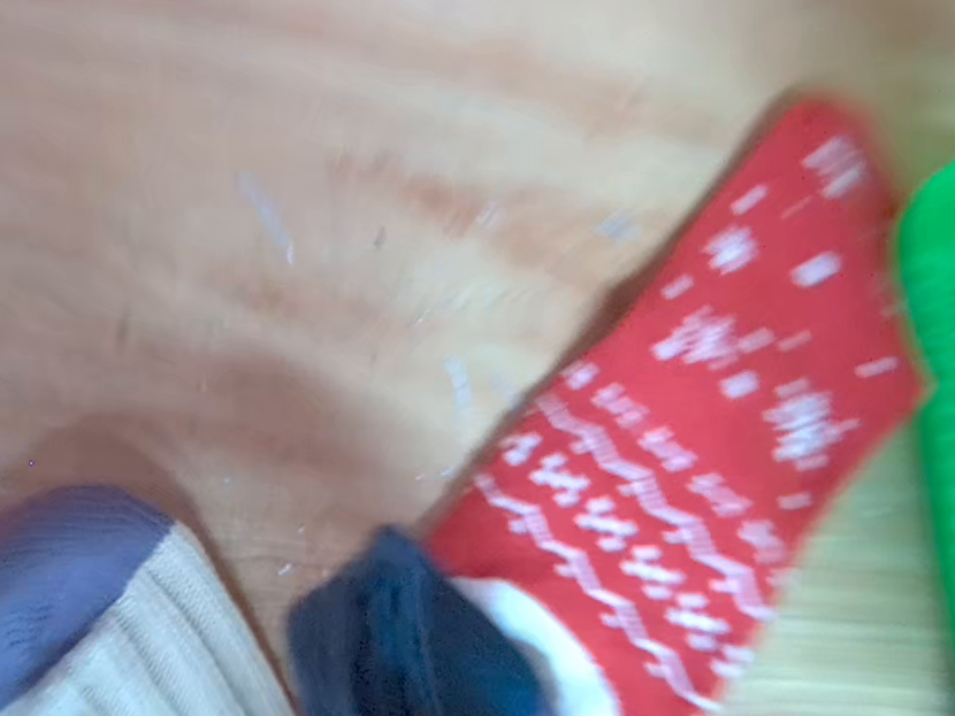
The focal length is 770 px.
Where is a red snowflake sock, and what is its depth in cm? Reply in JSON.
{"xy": [623, 529], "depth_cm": 20.5}
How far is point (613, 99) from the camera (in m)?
0.244
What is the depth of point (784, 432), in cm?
22.1
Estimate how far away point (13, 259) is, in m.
0.187
